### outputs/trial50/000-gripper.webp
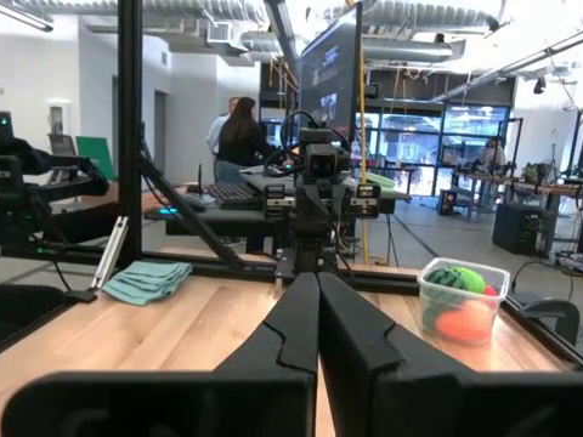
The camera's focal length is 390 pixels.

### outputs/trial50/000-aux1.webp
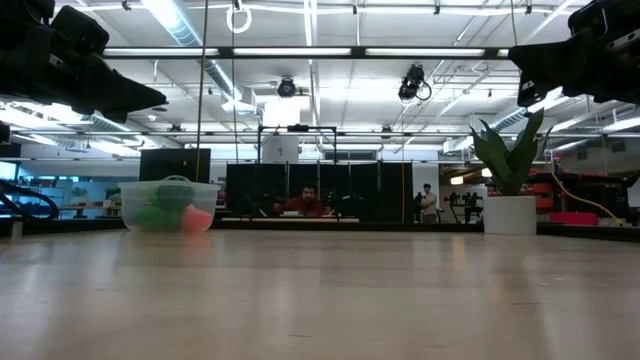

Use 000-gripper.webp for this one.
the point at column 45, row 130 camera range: 15 feet
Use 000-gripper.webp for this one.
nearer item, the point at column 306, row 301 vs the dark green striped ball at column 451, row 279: the point at column 306, row 301
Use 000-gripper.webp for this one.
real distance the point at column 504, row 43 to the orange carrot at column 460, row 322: 16 feet
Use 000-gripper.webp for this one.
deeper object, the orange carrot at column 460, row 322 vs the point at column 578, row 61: the point at column 578, row 61
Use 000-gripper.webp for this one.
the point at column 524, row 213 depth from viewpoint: 14 feet
